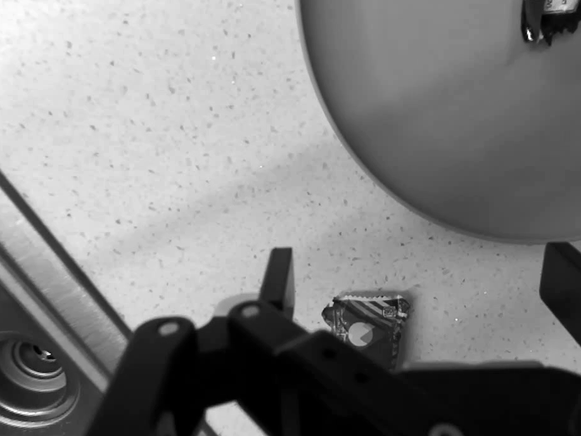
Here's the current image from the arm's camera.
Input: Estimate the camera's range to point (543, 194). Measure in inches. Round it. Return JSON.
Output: {"estimate_in": 10}
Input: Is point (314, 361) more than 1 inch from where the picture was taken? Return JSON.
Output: {"estimate": true}
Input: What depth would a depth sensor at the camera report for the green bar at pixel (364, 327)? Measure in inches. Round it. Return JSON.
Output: {"estimate_in": 11}
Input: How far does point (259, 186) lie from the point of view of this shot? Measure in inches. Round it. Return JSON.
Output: {"estimate_in": 10}
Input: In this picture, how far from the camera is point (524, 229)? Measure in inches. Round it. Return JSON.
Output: {"estimate_in": 10}
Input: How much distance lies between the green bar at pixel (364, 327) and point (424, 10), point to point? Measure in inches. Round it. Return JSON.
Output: {"estimate_in": 7}
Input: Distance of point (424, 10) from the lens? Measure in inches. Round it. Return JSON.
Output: {"estimate_in": 9}
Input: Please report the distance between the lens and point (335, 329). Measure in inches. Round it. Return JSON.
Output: {"estimate_in": 11}
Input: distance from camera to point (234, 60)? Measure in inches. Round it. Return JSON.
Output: {"estimate_in": 9}
